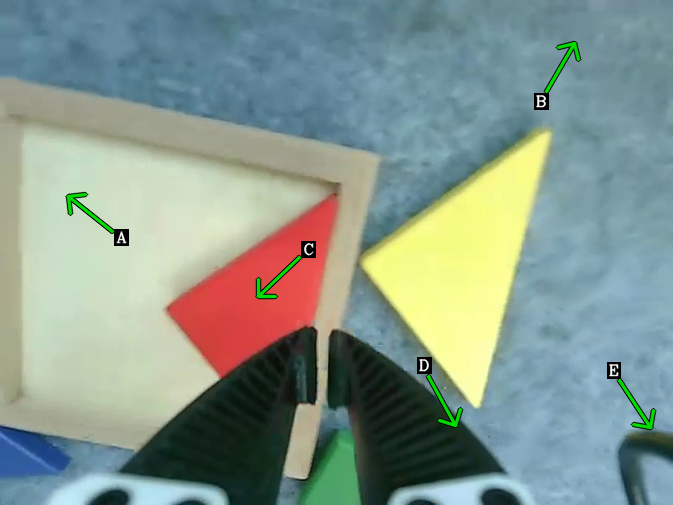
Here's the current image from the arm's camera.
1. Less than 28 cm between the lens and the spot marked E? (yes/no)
Yes.
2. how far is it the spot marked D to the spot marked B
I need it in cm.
The distance from the spot marked D to the spot marked B is 11 cm.
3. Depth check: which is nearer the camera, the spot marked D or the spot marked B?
Between the spot marked D and the spot marked B, the lens is nearest to the spot marked D.
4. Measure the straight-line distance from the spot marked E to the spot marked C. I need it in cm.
As the crow flies, the spot marked E to the spot marked C is 15 cm.
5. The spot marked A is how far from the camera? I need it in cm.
The z-distance from the camera to the spot marked A is 15 cm.
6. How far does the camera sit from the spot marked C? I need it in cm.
Judging by eye, the spot marked C is 15 cm from the camera.
